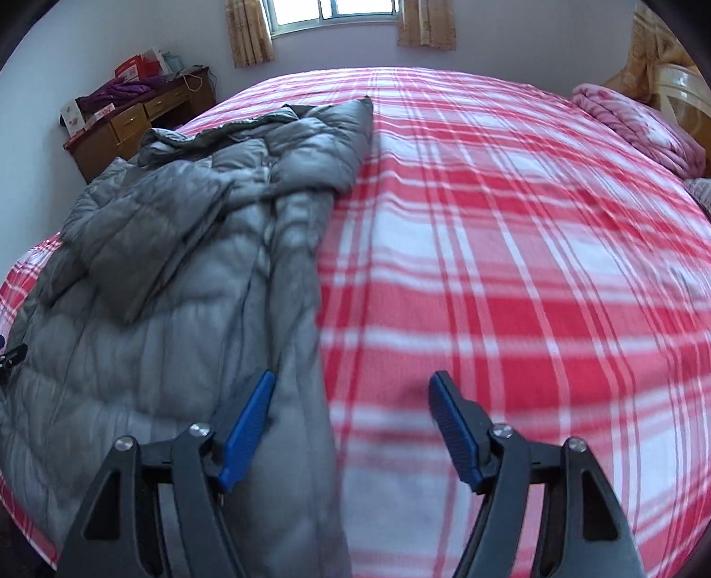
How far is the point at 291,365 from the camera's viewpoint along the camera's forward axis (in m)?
0.117

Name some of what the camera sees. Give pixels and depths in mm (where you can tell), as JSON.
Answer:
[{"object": "folded pink blanket", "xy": [641, 123]}, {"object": "sheet", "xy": [517, 264], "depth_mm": 162}]

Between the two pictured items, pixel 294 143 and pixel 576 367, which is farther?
pixel 294 143

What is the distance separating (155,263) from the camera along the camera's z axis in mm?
151

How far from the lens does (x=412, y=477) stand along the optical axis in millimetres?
94

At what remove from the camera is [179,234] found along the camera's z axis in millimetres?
158

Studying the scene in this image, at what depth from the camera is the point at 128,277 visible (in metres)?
0.147

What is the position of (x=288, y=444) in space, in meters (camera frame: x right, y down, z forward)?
(-0.026, 0.060, 0.095)

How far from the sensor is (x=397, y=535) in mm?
78

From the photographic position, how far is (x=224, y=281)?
0.144 m

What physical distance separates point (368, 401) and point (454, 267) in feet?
0.309

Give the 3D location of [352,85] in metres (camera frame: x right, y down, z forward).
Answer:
(-0.005, -0.531, 0.597)

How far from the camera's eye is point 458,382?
0.118 meters

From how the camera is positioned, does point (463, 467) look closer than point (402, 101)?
Yes

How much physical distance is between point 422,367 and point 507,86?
3.543ft

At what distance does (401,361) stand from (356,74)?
1.018 metres

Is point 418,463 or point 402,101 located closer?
point 418,463

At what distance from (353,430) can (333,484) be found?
0.084 ft
